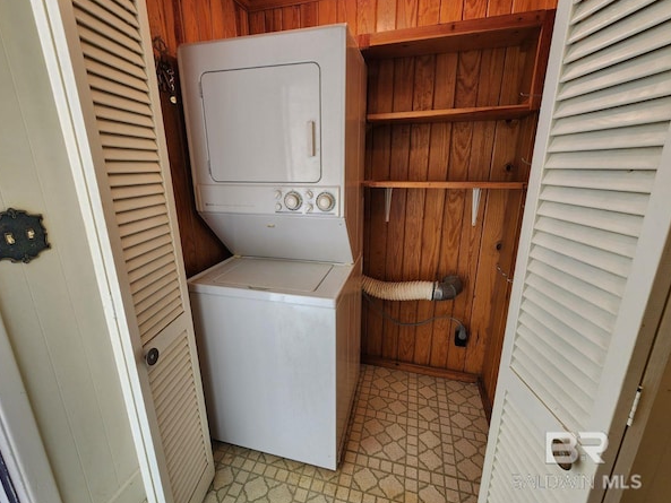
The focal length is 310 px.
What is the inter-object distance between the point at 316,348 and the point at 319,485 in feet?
2.58

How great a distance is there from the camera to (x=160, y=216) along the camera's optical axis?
114 centimetres

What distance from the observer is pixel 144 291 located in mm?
1061

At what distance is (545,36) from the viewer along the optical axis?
1504 millimetres

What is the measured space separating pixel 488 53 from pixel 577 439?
197cm

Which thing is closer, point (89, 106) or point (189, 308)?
point (89, 106)

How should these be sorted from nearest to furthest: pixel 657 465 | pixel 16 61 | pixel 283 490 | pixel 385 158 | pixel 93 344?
pixel 657 465
pixel 16 61
pixel 93 344
pixel 283 490
pixel 385 158

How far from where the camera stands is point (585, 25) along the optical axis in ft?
2.28

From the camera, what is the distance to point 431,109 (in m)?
1.98

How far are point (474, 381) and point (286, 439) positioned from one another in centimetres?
151

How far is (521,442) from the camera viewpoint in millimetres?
906

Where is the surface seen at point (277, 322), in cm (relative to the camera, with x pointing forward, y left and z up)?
(141, 27, -33)

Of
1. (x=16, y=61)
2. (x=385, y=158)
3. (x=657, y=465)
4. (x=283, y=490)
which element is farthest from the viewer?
(x=385, y=158)

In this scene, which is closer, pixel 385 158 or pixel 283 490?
pixel 283 490

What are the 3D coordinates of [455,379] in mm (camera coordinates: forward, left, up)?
(2372, -918, -985)

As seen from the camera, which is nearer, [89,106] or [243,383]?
[89,106]

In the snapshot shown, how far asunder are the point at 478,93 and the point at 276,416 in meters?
2.18

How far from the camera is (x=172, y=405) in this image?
1.24 m

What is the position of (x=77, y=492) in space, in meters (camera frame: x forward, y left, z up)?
(1.16, 1.01, -0.94)

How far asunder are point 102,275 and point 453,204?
1.95 m

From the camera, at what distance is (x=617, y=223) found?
62 centimetres

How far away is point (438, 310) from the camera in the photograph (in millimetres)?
2309

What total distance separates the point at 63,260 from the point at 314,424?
129cm
